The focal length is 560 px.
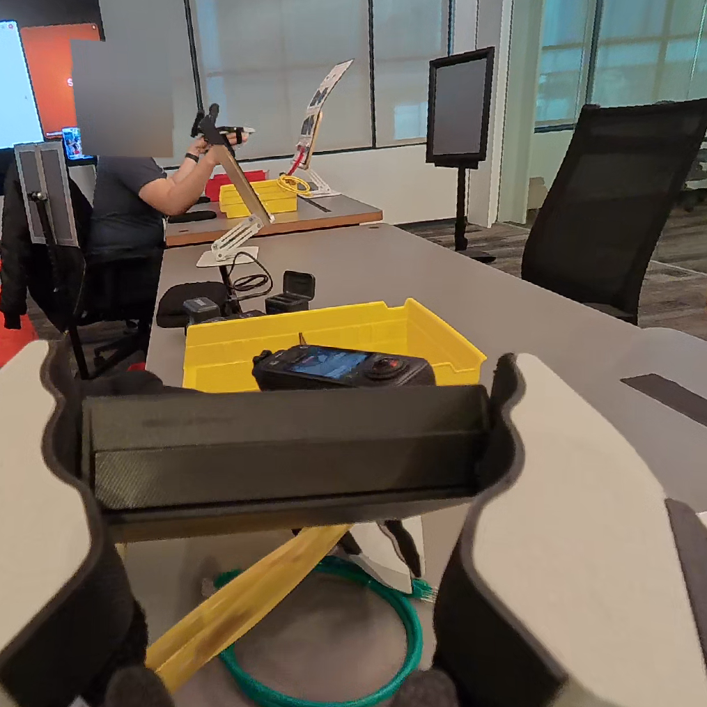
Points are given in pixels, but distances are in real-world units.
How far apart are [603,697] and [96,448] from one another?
0.08 m

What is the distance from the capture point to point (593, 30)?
210.57 inches

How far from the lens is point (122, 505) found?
3.51 inches

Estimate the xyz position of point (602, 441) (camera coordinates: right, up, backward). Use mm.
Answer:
(40, -15, -100)

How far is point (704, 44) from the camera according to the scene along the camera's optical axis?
5.63 meters

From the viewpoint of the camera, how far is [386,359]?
12.52 inches

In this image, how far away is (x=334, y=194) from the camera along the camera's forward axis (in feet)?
8.27

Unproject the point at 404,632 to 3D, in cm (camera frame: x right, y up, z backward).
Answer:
(3.0, -18.5, -36.7)

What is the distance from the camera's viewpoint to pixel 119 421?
9.2cm

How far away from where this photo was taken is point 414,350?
70.6 cm

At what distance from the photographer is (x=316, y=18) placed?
15.807ft

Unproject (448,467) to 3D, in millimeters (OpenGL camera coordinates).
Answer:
(17, -22, -109)

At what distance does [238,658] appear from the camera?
343 mm
